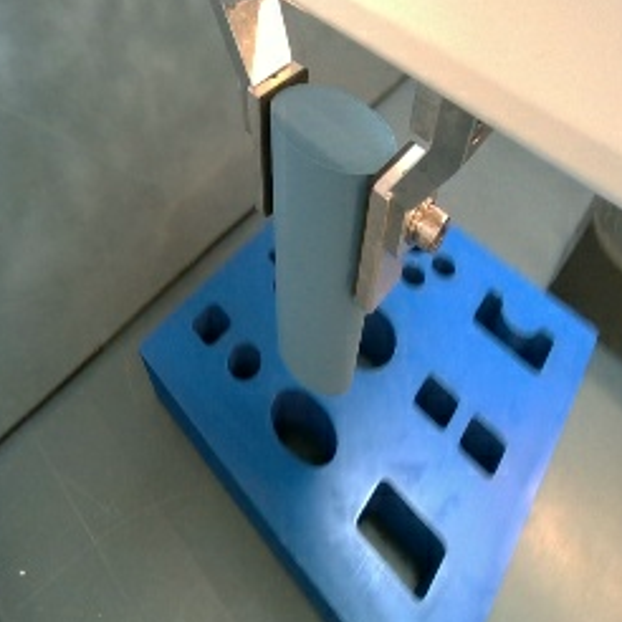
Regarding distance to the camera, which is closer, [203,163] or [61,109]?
[61,109]

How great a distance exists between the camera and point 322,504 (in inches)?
8.63

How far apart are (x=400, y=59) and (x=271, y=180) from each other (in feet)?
0.244

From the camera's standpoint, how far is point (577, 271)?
1.081 feet

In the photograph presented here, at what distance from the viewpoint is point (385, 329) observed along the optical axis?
289 millimetres

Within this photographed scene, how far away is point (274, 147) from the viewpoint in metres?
0.128

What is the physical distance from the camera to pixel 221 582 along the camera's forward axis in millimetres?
241

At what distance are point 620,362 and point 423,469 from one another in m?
0.222

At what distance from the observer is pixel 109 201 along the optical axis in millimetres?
308

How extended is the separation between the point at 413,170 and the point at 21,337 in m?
0.292

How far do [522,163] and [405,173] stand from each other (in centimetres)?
41.8

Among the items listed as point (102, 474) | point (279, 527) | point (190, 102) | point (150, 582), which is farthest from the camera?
point (190, 102)

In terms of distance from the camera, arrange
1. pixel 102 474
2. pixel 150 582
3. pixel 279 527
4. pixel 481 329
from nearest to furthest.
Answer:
pixel 279 527
pixel 150 582
pixel 102 474
pixel 481 329

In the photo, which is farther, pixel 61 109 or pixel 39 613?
pixel 61 109

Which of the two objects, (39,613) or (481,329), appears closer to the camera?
(39,613)

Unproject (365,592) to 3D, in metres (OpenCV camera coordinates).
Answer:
(0.028, 0.107, 0.200)

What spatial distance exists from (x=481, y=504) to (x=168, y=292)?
0.267 metres

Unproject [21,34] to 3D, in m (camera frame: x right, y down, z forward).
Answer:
(-0.204, -0.146, 0.271)

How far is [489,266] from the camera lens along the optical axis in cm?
30.9

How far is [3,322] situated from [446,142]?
30.3cm

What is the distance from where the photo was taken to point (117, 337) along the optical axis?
31.9 centimetres

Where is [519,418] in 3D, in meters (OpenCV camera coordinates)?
(0.131, 0.051, 0.251)

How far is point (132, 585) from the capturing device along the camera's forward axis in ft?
0.778
